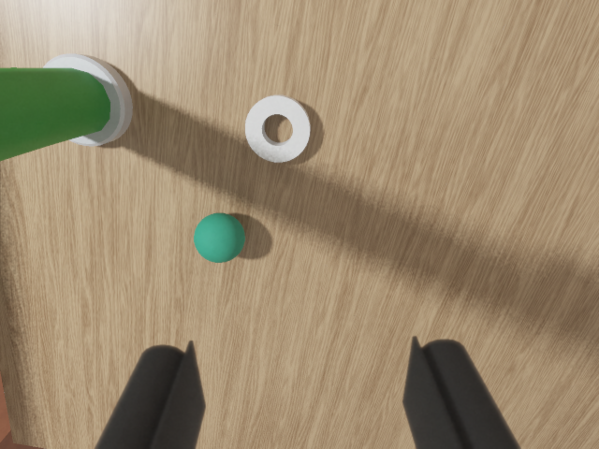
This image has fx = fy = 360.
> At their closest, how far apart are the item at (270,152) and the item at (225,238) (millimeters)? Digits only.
75
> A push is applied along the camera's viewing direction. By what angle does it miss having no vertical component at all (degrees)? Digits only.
67
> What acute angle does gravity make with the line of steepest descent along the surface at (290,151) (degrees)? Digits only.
90
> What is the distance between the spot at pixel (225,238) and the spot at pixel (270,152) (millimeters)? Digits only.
103
